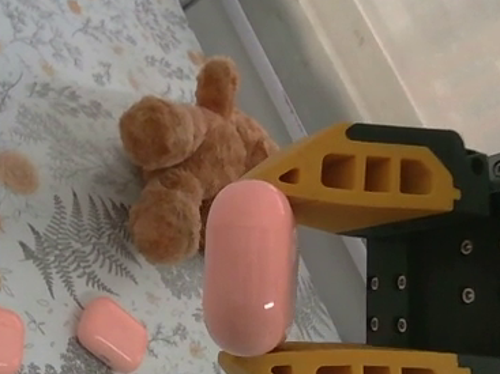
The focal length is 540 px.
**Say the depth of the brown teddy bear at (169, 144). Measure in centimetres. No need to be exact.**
about 43 cm

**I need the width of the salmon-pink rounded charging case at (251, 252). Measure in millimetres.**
about 24 mm

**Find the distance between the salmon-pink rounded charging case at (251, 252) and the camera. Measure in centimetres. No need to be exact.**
about 13 cm

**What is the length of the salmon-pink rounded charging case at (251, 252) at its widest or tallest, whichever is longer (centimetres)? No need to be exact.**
about 4 cm

